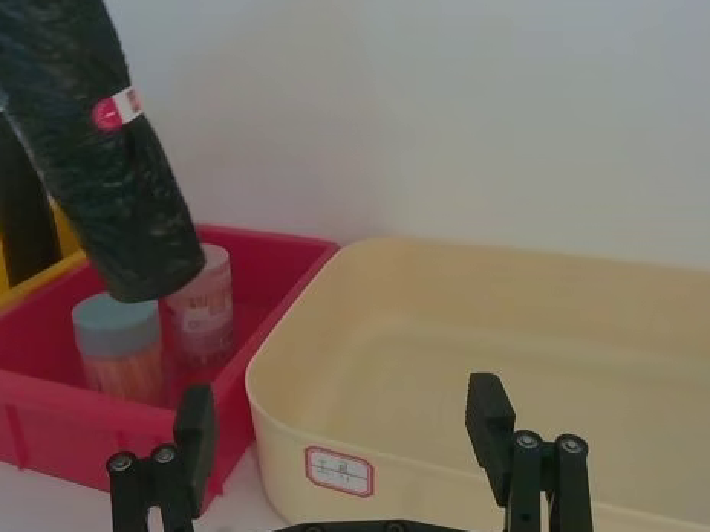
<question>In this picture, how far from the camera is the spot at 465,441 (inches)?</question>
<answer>The spot at 465,441 sits about 14.6 in away.</answer>
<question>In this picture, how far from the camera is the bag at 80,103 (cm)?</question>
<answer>About 19.4 cm from the camera.</answer>
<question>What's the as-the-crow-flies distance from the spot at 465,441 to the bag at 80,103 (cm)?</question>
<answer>Just about 28.7 cm.</answer>
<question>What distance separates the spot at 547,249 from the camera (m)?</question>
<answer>Roughly 0.455 m.</answer>
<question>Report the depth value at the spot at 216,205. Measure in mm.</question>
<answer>I'd say 521 mm.</answer>
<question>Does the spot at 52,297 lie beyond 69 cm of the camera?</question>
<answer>no</answer>
